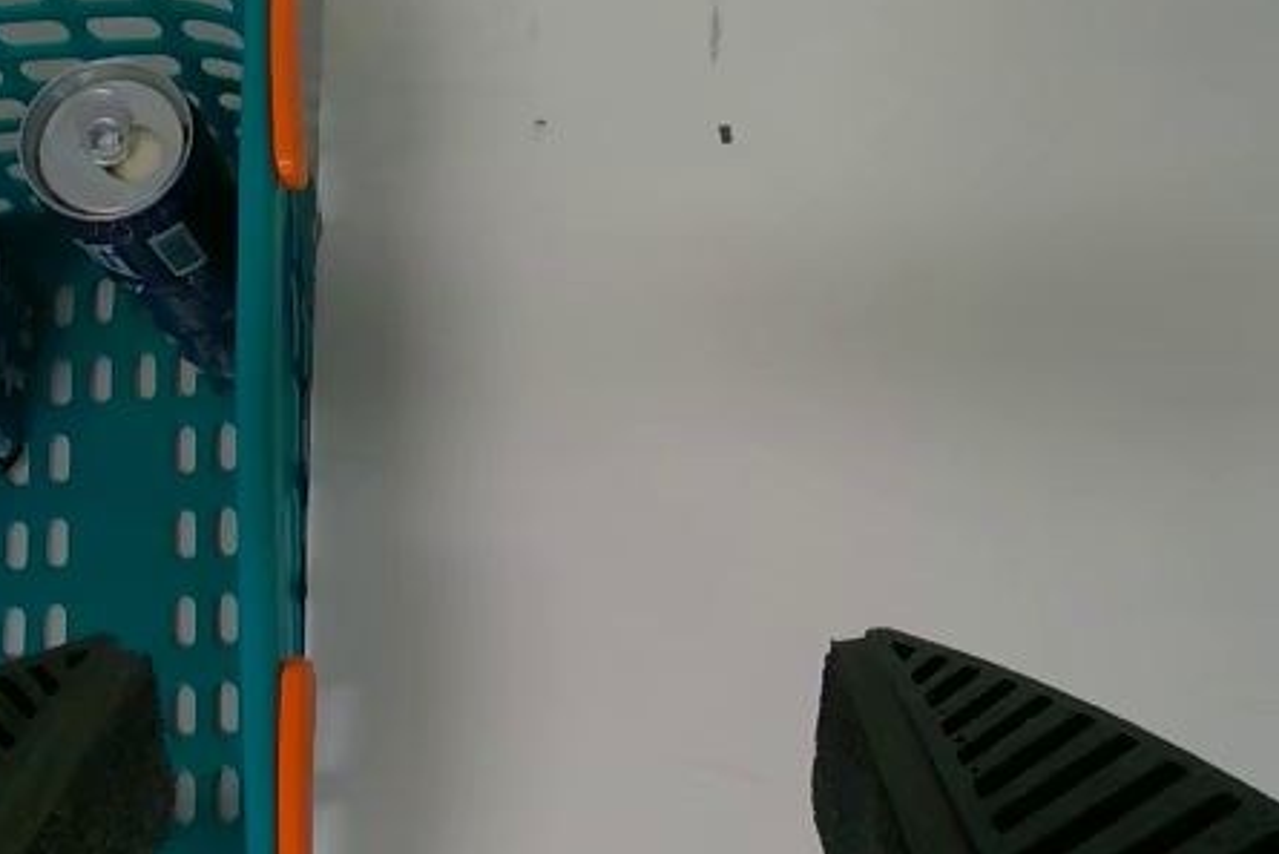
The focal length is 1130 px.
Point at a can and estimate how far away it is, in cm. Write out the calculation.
Position in the image: (122, 162)
Endpoints: (104, 265), (219, 157)
Size in the image = √((219 - 104)² + (265 - 157)²) = 158 px
Real size ≈ 5.1 cm
Depth = focal length · real size / size in the image = 1130 · 5.1 / 158 = 36.5 cm
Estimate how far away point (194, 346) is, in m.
0.437
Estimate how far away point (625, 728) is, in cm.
31.8
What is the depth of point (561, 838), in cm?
31.4
